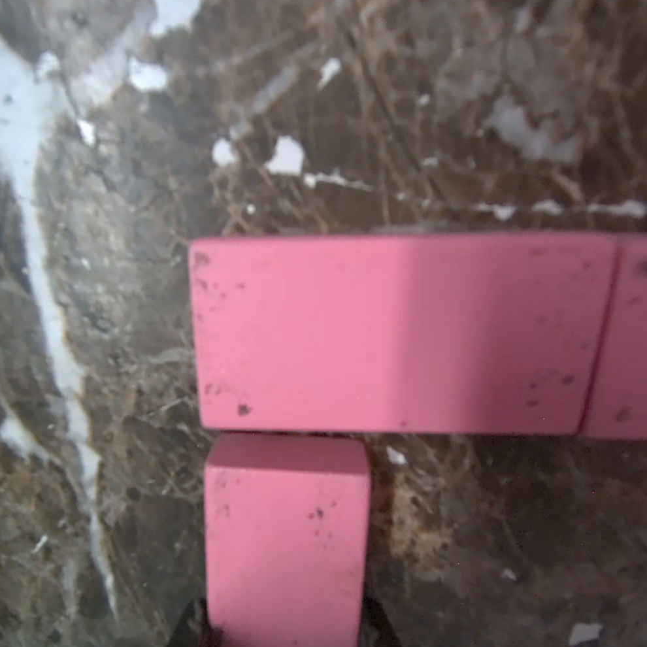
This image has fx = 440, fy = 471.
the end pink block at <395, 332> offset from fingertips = Right: 0.02 meters, up: 0.06 meters, back: 0.00 meters
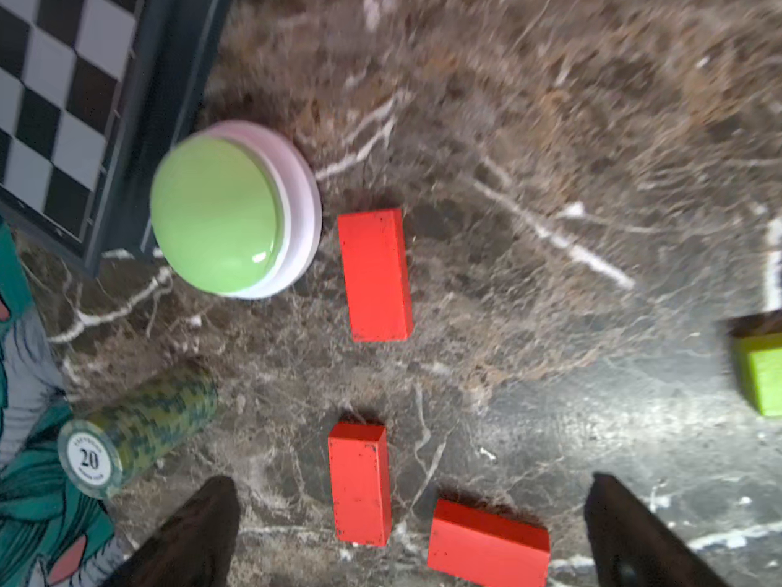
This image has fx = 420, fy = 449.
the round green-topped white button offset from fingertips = Left: 0.09 meters, up: 0.02 meters, forward: 0.12 meters
